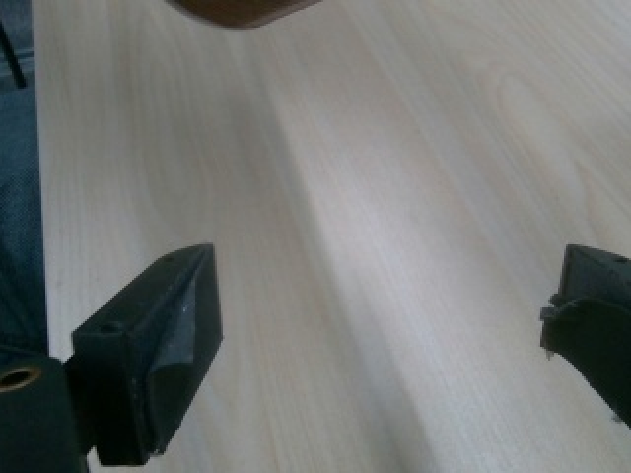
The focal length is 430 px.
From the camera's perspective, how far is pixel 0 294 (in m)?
0.252

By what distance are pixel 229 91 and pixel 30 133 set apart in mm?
137

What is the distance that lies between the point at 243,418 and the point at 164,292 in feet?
0.342

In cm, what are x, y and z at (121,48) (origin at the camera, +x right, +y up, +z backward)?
(-11.4, 11.2, -26.1)

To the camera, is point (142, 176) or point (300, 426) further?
point (142, 176)

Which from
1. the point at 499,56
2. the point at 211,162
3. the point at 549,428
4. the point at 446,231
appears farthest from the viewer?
the point at 499,56

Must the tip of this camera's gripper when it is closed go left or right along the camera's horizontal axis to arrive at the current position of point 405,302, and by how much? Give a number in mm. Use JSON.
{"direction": "right", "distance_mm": 21}

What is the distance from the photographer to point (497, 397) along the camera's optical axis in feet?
0.527

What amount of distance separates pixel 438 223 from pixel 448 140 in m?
0.053

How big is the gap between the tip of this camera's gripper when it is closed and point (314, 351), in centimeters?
7.4

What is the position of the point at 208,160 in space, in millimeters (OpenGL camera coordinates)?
(-53, 38, -219)

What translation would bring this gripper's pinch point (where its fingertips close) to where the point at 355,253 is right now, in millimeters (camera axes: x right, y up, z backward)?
(1, -1, -81)

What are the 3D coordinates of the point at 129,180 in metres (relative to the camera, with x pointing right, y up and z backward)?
(-0.090, 0.027, -0.215)

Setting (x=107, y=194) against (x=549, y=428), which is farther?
(x=107, y=194)

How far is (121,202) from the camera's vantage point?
20.9 cm

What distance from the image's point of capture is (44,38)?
26.6 cm

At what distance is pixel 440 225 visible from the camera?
198mm

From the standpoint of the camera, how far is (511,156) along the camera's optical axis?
21.8cm

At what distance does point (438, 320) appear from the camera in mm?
176

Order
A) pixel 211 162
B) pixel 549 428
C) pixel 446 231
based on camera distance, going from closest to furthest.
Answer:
pixel 549 428
pixel 446 231
pixel 211 162

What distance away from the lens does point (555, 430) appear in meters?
0.154

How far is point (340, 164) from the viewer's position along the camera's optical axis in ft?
0.710

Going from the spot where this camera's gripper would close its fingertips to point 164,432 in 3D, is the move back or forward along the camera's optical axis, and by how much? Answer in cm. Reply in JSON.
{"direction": "back", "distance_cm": 4.2}

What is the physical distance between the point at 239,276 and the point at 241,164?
61 mm

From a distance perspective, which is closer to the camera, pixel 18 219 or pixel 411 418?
pixel 411 418

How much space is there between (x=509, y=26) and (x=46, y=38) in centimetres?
28.7

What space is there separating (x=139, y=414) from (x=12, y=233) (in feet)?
0.822
